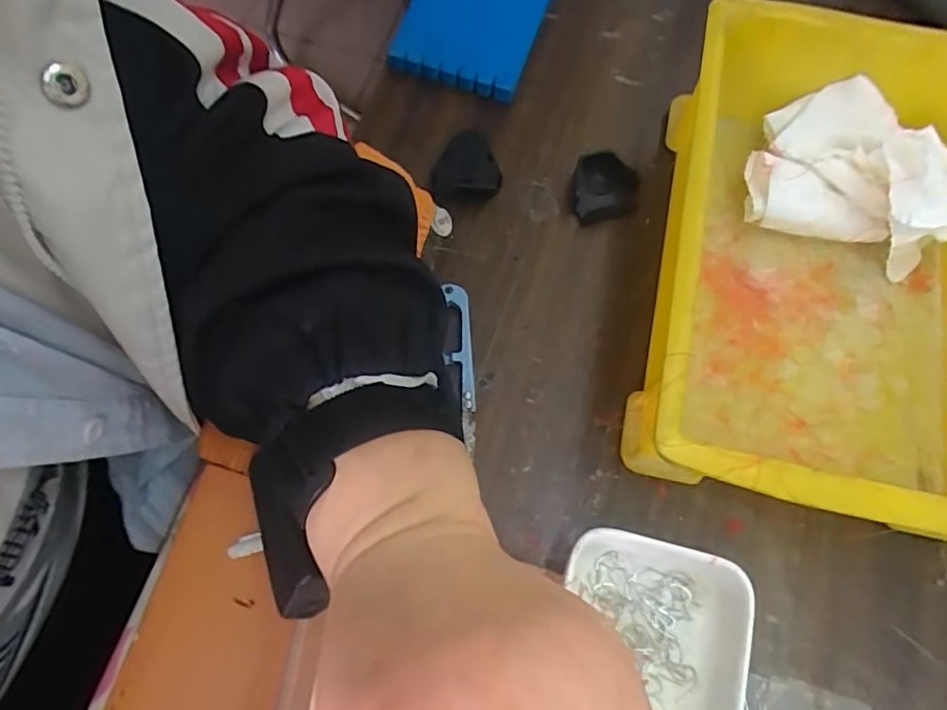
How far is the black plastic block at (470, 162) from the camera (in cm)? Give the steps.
Opposite edges: (470, 129), (470, 201)
Physical size ≈ 4.3 cm
Size in the image = 201 - 129 = 72 px
Focal length ≈ 590 px
Depth = focal length * physical size / size in the image = 590 * 4.3 / 72 = 35.2 cm
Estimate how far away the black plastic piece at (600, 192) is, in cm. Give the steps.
Opposite edges: (602, 150), (602, 221)
Physical size ≈ 4.2 cm
Size in the image = 221 - 150 = 71 px
Depth = focal length * physical size / size in the image = 590 * 4.2 / 71 = 34.9 cm
